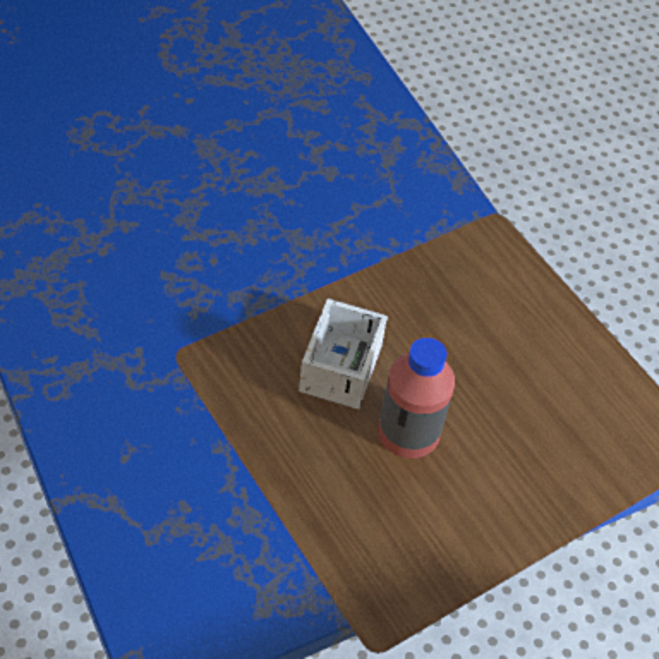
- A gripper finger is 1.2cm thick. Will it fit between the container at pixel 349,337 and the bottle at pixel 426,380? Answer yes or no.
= Yes.
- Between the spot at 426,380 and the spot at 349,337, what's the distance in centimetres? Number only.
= 15.9
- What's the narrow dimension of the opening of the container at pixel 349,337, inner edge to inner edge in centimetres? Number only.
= 4.7
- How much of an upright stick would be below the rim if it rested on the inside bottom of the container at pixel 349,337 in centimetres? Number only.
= 4.0
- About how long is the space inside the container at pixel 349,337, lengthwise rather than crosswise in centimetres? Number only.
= 6.6
